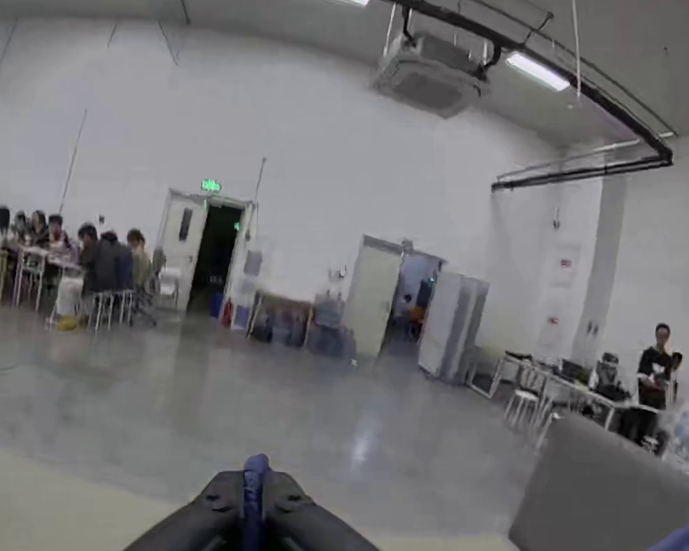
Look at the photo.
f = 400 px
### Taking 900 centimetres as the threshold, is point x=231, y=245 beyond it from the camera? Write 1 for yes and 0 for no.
0

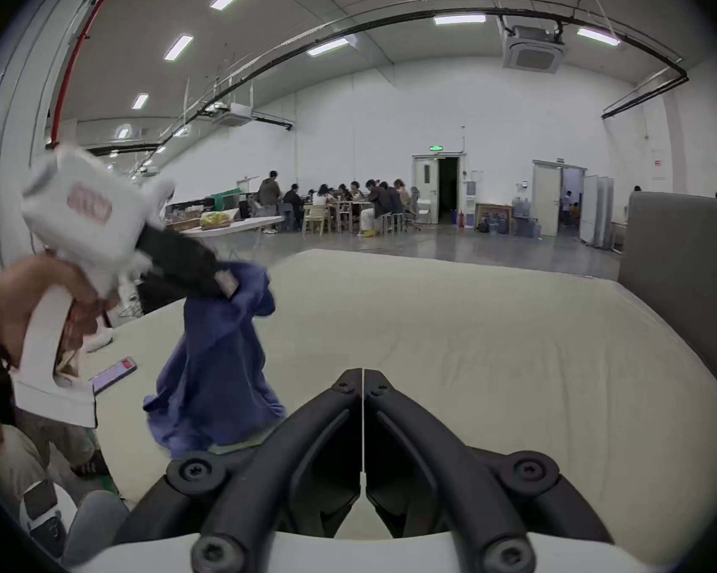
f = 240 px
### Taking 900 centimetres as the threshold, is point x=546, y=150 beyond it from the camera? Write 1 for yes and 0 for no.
0

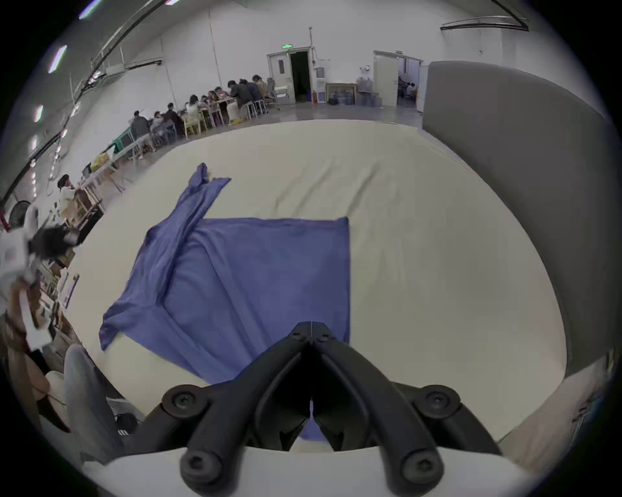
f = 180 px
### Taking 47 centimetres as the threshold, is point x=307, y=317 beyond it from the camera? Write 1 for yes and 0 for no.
0

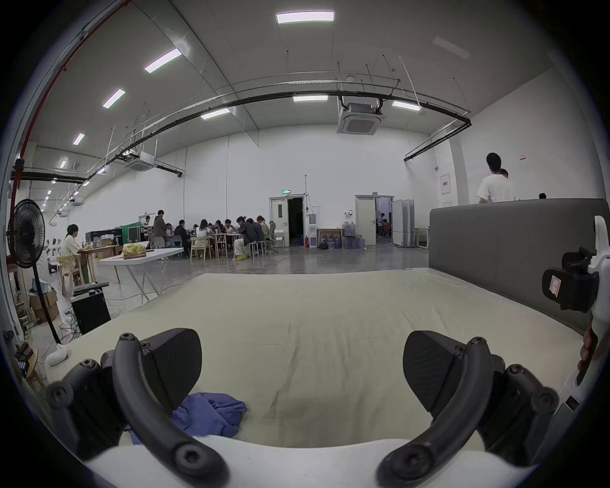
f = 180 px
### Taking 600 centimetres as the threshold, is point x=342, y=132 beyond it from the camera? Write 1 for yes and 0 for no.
0

